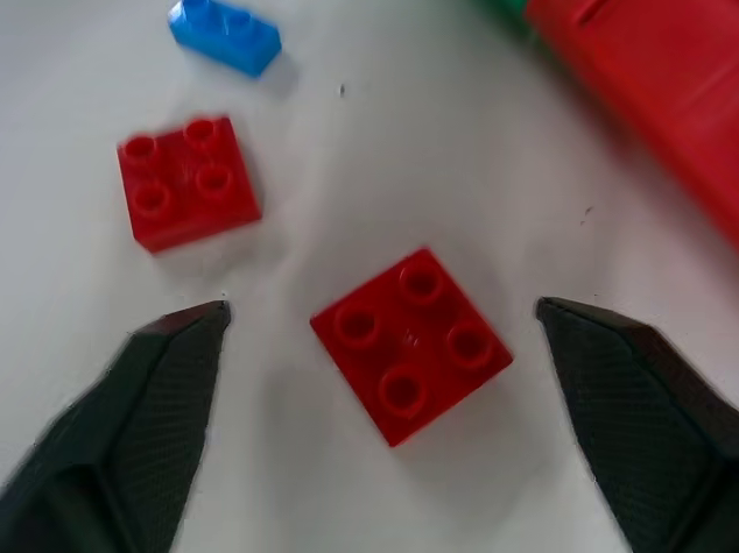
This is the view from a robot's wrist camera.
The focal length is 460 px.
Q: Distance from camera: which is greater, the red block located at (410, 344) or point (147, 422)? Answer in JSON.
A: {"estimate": "red block located at (410, 344)"}
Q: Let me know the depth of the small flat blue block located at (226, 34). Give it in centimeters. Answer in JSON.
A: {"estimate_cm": 15.5}
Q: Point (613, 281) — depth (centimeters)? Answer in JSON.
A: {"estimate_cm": 13.2}
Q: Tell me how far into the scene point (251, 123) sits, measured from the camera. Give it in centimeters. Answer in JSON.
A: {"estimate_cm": 15.5}
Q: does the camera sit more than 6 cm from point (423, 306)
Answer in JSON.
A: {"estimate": true}
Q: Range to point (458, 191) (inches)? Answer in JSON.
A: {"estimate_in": 5.7}
